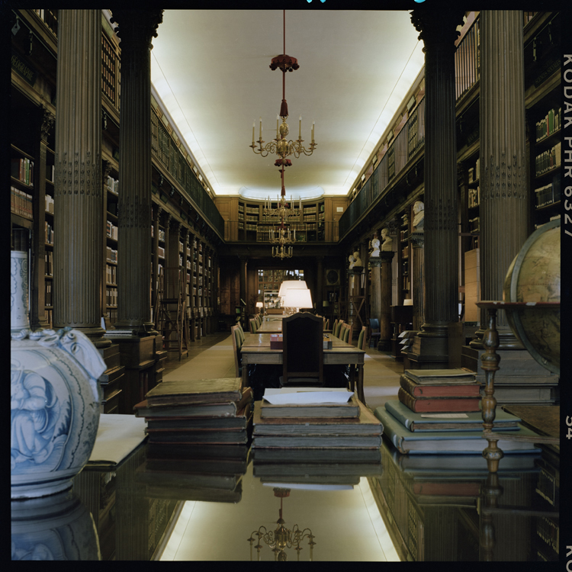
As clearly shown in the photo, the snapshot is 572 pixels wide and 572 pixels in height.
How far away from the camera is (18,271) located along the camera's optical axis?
813mm

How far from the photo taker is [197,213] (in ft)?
46.4

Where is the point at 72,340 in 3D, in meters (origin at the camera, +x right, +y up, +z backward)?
(-0.36, -0.09, -0.81)

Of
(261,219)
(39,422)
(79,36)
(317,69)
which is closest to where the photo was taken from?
(39,422)

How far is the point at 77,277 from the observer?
3193mm

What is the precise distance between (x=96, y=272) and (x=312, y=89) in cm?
920

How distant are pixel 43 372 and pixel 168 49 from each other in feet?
32.2

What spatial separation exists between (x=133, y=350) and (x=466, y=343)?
12.9 feet

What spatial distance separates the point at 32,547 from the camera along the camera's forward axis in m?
0.67

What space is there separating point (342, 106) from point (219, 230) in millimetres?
8093

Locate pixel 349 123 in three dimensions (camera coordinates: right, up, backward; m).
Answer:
(1.74, 4.44, -13.25)

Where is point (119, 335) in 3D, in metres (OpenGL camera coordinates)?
(-1.58, -0.47, -4.61)

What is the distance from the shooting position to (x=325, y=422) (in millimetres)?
1144

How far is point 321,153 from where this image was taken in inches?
625

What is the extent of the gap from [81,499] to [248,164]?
55.4 ft

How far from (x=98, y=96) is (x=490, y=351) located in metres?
3.21

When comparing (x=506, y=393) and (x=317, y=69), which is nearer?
(x=506, y=393)

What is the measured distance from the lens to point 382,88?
1110cm

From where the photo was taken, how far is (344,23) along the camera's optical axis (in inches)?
326

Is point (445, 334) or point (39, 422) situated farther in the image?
point (445, 334)

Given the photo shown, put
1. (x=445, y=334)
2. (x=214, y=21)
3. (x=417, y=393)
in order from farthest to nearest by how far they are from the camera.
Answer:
(x=214, y=21)
(x=445, y=334)
(x=417, y=393)

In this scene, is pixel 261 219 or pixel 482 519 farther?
pixel 261 219

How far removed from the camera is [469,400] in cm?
119
